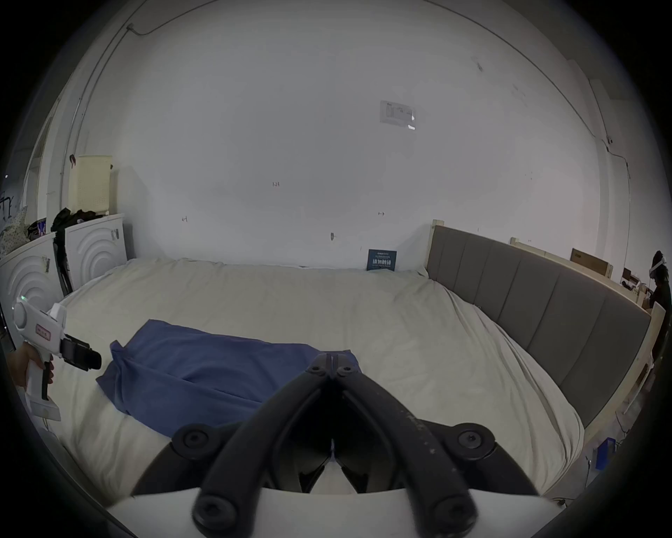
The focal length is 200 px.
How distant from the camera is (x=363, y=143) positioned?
962 mm

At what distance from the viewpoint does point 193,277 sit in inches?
30.82

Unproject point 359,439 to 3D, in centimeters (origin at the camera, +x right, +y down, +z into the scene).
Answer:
(1.0, 7.1, 6.2)

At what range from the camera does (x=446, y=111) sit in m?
0.883

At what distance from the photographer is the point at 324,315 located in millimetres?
624

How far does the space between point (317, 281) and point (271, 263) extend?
1.307 ft

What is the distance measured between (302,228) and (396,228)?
1.776 ft

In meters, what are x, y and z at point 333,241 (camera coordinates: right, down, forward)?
(-0.018, -0.159, 1.129)

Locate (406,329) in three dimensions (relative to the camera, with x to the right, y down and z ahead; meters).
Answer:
(0.213, 0.179, 0.560)

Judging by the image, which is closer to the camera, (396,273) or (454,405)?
(454,405)

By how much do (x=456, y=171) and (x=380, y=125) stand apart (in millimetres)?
561

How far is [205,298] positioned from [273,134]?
921mm

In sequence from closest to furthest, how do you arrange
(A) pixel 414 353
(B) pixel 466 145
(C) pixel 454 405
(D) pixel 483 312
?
1. (C) pixel 454 405
2. (A) pixel 414 353
3. (D) pixel 483 312
4. (B) pixel 466 145

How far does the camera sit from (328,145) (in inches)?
37.75

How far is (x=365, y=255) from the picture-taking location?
1.162m

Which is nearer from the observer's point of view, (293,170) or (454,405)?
(454,405)

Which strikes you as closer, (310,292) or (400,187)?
(310,292)

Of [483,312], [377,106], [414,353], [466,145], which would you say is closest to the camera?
[414,353]

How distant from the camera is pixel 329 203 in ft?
3.485

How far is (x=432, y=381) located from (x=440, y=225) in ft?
3.035

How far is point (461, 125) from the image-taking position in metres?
0.910

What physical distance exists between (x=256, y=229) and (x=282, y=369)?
2.953 feet

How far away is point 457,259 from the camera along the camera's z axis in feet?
2.606
